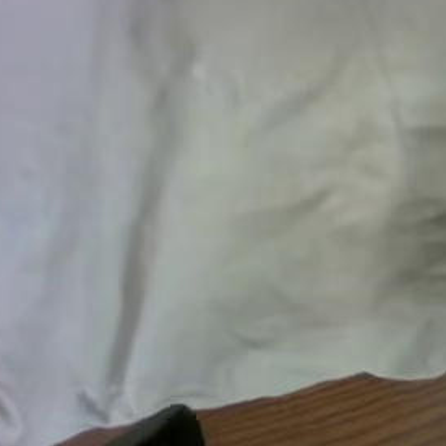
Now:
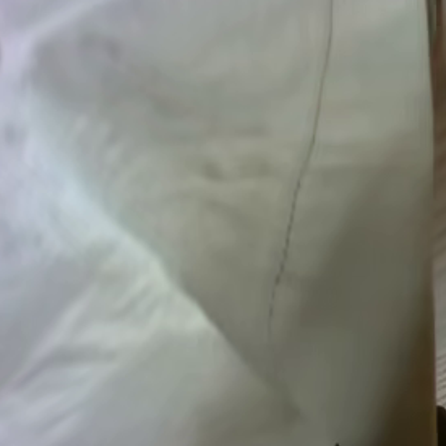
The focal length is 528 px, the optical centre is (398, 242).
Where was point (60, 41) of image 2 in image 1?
out of view
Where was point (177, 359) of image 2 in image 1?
[155, 307]
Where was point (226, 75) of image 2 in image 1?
out of view
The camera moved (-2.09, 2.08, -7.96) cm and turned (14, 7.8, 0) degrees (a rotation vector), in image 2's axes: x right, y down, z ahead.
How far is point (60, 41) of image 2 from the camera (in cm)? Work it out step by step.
In image 1: out of view, so can't triangulate
Estimated depth ≈ 25.2 cm
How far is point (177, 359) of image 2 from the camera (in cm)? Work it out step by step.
In image 1: (155, 307)
Lens distortion: small
With the camera's turn undone = (155, 307) rotated by (-14, -7.8, 0) degrees = (41, 456)
Parallax in x = 41 − 177 = -136 px
Pixels from centre = 41 − 398 = -357 px
Depth = (focal length × move right − pixels from centre × move ahead) / parallax = (528 × (-2.09) − (-357) × (-7.96)) / (-136) = (-1103.52 − 2841.72) / (-136) = -3945.24 / (-136) = 29.0 cm
